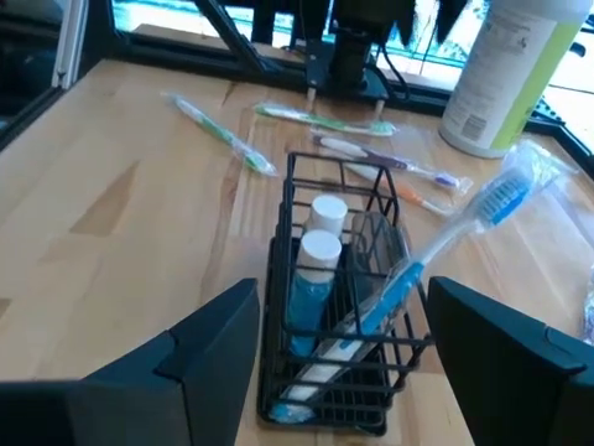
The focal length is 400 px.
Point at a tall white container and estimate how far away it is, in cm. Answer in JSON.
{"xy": [531, 26], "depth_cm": 46.0}
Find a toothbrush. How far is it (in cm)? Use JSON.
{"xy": [500, 197], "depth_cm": 17.1}
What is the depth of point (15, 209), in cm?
33.6
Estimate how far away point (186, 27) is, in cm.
70.9
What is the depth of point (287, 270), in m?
0.214
